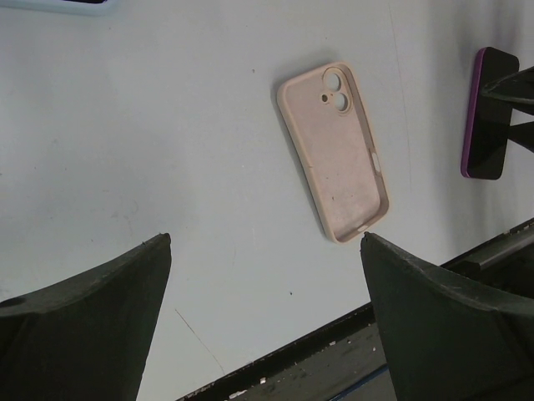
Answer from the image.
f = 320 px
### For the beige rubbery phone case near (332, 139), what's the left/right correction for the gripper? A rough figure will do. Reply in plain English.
6 cm to the right, more or less.

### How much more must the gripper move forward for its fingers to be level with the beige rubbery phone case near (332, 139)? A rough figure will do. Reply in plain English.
Around 14 cm to go.

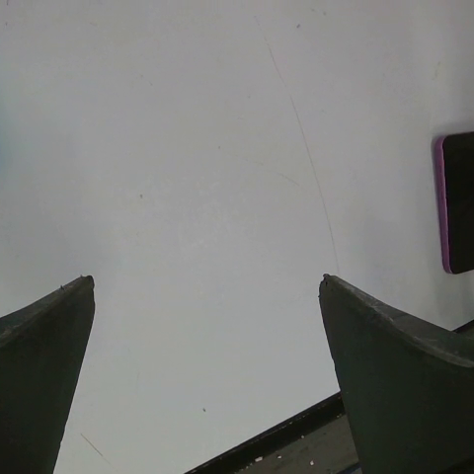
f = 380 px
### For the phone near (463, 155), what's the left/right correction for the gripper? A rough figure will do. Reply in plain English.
27 cm to the right, more or less.

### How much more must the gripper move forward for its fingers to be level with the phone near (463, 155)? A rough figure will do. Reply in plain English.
Around 24 cm to go.

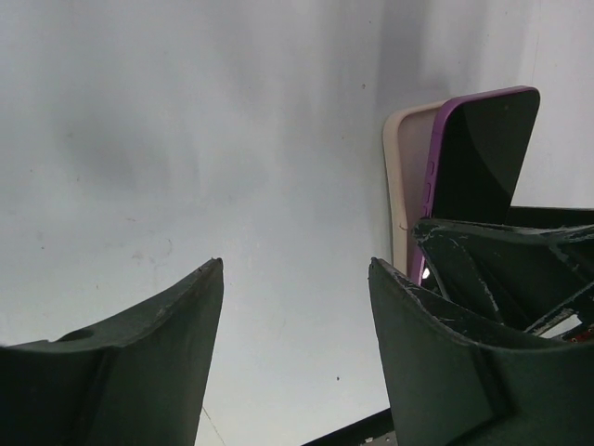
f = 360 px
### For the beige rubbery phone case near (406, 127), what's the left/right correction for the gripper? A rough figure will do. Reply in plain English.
7 cm to the right, more or less.

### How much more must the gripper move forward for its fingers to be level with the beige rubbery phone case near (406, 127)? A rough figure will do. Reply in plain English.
Around 10 cm to go.

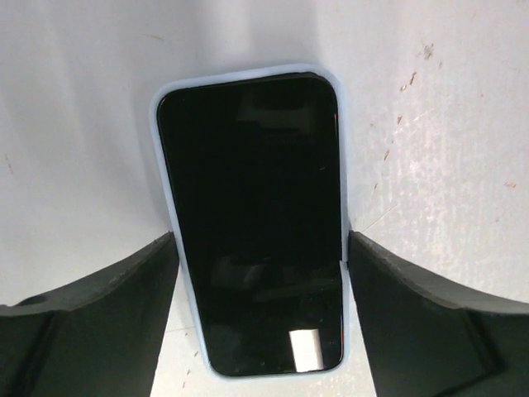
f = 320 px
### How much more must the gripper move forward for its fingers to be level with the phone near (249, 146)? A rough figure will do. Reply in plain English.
Around 2 cm to go.

